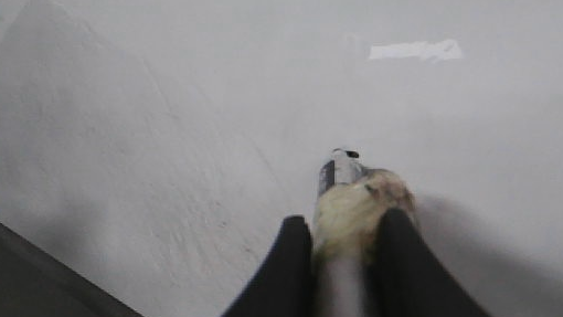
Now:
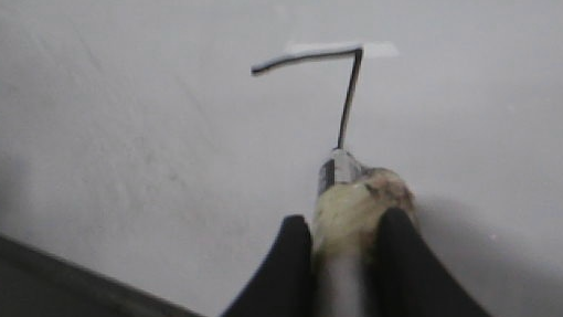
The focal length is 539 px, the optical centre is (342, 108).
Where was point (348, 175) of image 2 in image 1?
moved
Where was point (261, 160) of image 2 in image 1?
hidden
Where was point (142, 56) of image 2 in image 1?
[223, 122]
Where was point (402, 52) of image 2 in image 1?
[521, 162]
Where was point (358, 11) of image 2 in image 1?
[468, 109]
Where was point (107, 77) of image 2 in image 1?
[185, 137]
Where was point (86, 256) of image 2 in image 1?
[155, 309]
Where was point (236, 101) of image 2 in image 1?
hidden
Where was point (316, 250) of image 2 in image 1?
on the gripper
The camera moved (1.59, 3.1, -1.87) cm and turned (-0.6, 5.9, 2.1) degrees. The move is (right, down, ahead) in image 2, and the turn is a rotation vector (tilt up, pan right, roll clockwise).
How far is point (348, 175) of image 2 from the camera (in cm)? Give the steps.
In image 1: it moved, so can't triangulate
Depth by eye: about 13.6 cm
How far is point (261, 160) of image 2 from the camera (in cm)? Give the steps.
In image 1: hidden, so can't triangulate
Depth by eye: about 22.9 cm
